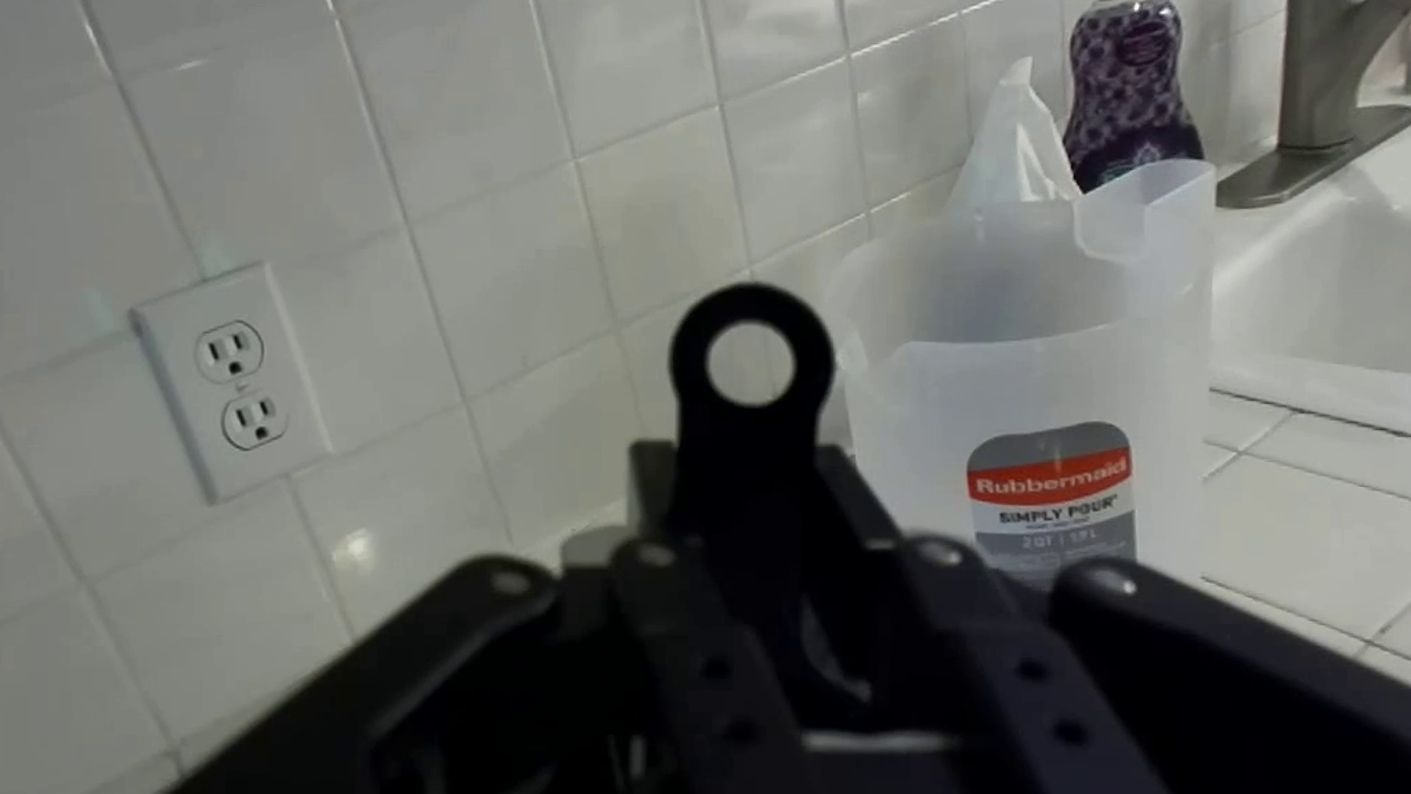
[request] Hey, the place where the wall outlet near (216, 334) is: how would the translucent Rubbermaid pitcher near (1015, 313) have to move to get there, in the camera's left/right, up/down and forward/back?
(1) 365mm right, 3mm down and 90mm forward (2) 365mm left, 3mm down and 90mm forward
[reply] 2
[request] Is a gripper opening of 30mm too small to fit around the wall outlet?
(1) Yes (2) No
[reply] 1
